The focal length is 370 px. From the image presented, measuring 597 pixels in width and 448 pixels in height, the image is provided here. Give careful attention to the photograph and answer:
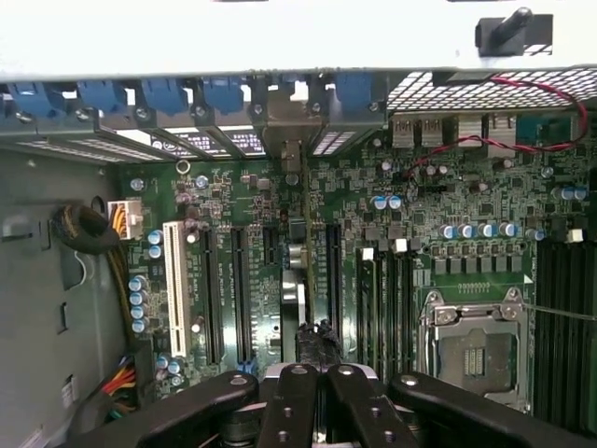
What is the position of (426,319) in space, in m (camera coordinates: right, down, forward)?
(0.087, 0.061, 0.246)

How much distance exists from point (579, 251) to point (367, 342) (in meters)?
0.155

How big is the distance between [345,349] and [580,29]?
0.208m

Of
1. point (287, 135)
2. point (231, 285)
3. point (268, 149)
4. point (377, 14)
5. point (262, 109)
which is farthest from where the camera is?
point (231, 285)

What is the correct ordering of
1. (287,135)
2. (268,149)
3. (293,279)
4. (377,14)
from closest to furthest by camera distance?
(377,14) → (287,135) → (293,279) → (268,149)

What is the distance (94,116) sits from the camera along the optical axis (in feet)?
0.418

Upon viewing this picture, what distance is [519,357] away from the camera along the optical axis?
9.91 inches

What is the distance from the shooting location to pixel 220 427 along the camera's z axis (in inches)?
3.70

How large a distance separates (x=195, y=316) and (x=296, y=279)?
0.098 m

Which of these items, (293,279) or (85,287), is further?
(85,287)

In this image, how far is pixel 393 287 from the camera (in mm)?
245

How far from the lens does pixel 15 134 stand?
12.8 centimetres

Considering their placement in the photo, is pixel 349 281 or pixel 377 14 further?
pixel 349 281

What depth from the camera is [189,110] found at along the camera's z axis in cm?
12.8

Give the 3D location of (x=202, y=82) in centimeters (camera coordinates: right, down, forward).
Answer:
(-3.2, -4.8, 12.2)

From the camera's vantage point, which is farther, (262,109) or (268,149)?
(268,149)

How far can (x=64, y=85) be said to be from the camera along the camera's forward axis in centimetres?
12.1

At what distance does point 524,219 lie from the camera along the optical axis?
0.806 feet

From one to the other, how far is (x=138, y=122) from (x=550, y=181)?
0.255 m

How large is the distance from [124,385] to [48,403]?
0.151 feet

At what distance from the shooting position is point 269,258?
23.9 centimetres

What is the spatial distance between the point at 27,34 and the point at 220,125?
60mm

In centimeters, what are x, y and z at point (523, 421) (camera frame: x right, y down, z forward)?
(5.1, 4.4, 8.2)
